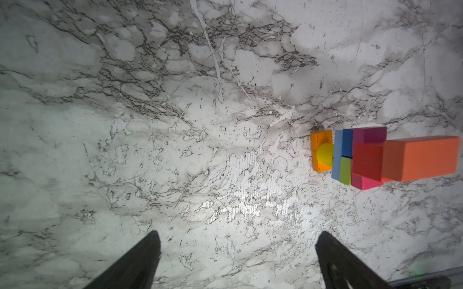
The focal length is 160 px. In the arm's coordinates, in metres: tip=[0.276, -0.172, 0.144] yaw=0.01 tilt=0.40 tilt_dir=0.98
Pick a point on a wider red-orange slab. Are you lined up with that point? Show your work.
Wider red-orange slab: at (421, 158)
Where the gripper would land: (213, 172)
Gap right in the picture ≈ 0.147 m
Gap up in the picture ≈ 0.039 m
Picture right, in the arm's axes = (cos(yaw), sin(yaw)) = (cos(0.01), sin(0.01)) = (1.000, 0.010)
Picture up, in the arm's axes = (-sin(yaw), cos(yaw)) = (-0.010, 1.000)
Move = gap right × picture right + gap up × picture up = 0.147 × (1.000, 0.010) + 0.039 × (-0.010, 1.000) = (0.147, 0.040) m
Goal = tip + move = (0.276, -0.172) + (0.147, 0.040) = (0.423, -0.132) m
Distance to move = √(0.147² + 0.040²) = 0.152 m
Lined up (within 0.02 m)? 0.152 ≥ 0.02, so no
